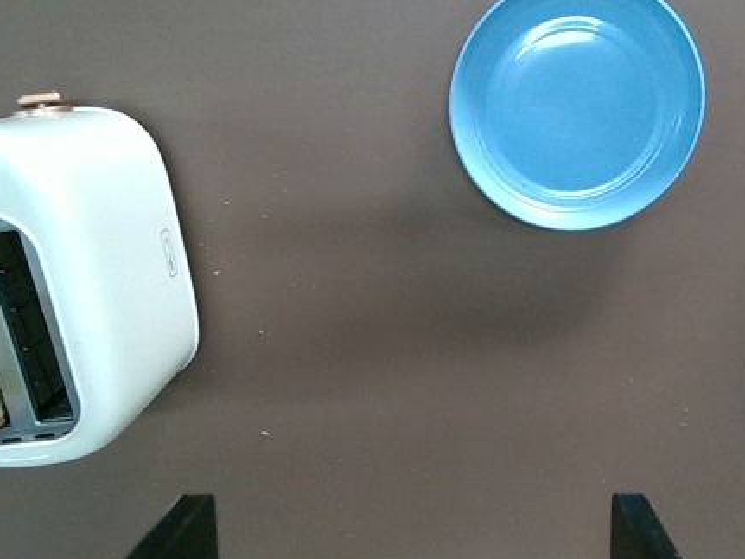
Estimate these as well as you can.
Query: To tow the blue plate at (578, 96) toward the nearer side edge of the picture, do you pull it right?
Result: yes
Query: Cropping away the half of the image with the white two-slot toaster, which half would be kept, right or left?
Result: right
